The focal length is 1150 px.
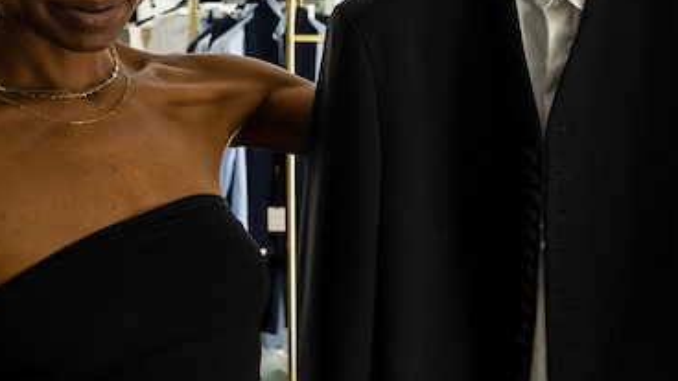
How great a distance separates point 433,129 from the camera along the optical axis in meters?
1.10

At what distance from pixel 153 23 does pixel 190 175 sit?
10.7 ft

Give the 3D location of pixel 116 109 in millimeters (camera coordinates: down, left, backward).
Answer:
(-78, 208, -1138)

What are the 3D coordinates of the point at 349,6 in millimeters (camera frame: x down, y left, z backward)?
(-174, -10, -1086)

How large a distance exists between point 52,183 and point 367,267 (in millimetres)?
290

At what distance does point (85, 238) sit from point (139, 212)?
0.18 feet

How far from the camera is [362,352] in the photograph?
1086mm

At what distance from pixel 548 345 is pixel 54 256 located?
45cm

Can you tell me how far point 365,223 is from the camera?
3.51 ft

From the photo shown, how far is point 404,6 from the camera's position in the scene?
1093mm

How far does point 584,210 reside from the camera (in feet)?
3.48

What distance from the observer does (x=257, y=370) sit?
1.23 metres

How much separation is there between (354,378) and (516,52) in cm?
34

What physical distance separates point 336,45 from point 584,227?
289mm

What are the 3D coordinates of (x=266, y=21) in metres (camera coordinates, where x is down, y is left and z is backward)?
(-0.55, 0.23, -3.78)

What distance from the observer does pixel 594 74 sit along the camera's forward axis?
41.6 inches

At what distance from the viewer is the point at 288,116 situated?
1.27m

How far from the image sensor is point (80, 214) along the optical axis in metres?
1.08
